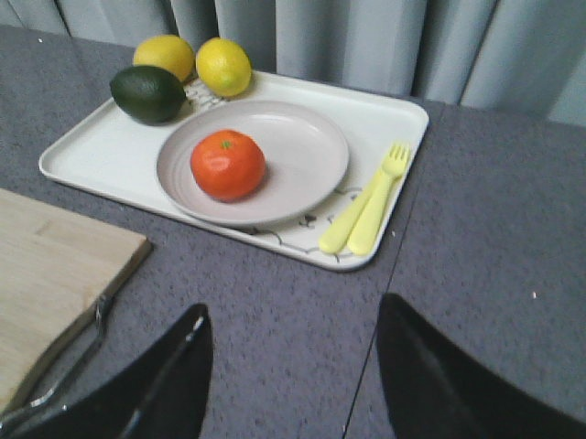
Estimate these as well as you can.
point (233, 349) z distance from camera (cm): 34.5
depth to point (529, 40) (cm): 48.7
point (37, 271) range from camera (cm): 39.1
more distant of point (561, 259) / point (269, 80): point (269, 80)
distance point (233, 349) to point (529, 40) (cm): 43.9
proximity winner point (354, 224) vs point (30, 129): point (354, 224)
